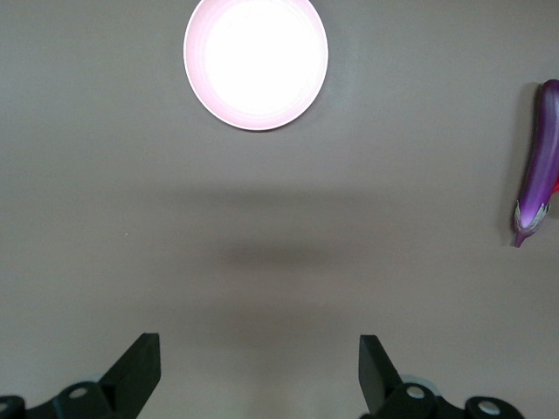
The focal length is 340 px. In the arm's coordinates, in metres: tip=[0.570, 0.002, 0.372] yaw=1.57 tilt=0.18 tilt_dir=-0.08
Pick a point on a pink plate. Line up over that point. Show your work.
Pink plate: pixel (256, 62)
Going straight down, the gripper lands at: (279, 187)
Gap right in the image ≈ -0.029 m
Gap up in the image ≈ 0.183 m
Image right, in the arm's axes = (cos(yaw), sin(yaw)) = (cos(1.57), sin(1.57)) = (0.001, 1.000)
Image up, in the arm's axes = (-sin(yaw), cos(yaw)) = (-1.000, 0.001)
Move = gap right · image right + gap up · image up = -0.029 · (0.001, 1.000) + 0.183 · (-1.000, 0.001) = (-0.183, -0.029) m
Goal = tip + move = (0.570, 0.002) + (-0.183, -0.029) = (0.387, -0.027) m
Distance to move = √((-0.183)² + (-0.029)²) = 0.185 m
Lined up before moving (within 0.02 m)? 0.185 ≥ 0.02, so no
